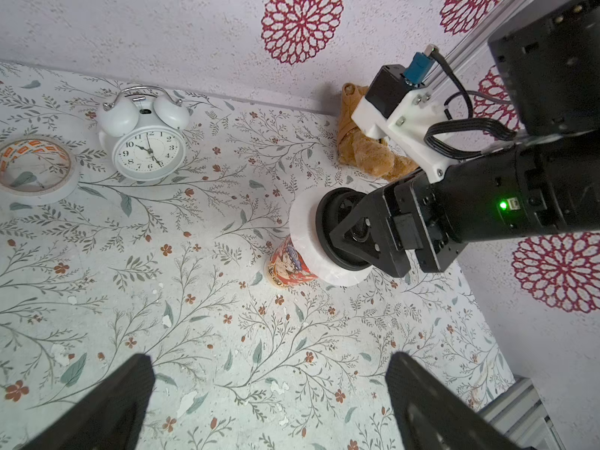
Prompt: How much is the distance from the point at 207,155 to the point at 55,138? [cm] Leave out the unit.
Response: 22.6

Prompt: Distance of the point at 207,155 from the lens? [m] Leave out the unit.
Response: 0.458

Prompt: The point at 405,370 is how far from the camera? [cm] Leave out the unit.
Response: 9.1

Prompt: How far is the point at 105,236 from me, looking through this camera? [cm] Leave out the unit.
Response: 33.0

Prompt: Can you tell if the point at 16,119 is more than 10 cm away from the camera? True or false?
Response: true

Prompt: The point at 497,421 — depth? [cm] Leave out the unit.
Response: 54.5

